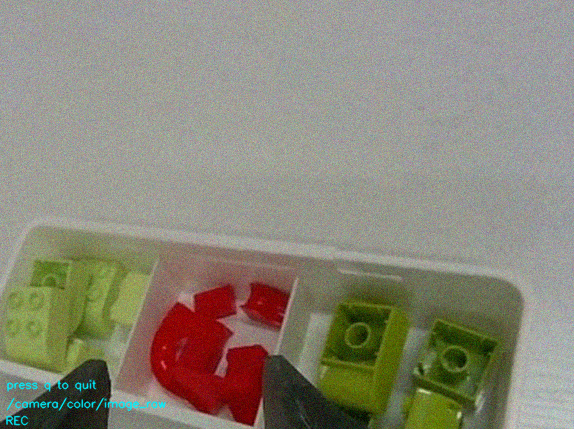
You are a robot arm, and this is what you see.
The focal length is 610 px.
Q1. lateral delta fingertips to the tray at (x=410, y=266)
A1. Right: 9.8 cm.

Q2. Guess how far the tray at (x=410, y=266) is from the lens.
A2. 27.4 cm.

